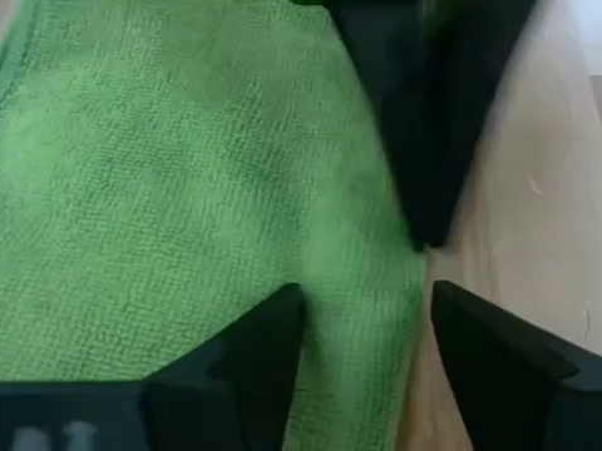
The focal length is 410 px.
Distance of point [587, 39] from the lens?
14.6 cm
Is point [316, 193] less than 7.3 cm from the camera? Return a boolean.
false
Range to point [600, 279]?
11.0 cm
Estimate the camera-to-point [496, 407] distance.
7.1 cm
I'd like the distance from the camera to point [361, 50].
8.8 cm
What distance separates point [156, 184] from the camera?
12.8 cm
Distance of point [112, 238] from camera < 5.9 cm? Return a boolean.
false
